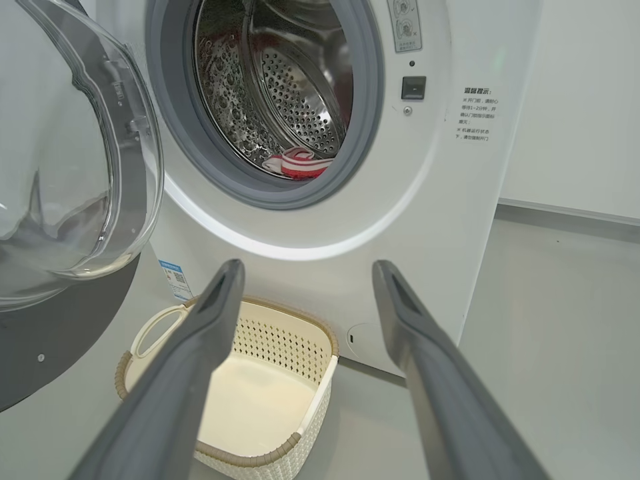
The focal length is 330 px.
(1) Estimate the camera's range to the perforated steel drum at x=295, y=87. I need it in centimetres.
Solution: 76.9
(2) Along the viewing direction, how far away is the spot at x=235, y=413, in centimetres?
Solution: 51.4
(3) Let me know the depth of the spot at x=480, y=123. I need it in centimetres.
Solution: 31.2
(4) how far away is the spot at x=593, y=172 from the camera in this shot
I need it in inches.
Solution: 32.4
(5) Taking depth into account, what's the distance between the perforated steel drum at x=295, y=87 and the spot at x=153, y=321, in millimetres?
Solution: 588
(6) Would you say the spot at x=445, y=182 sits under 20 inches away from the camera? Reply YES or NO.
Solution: YES.
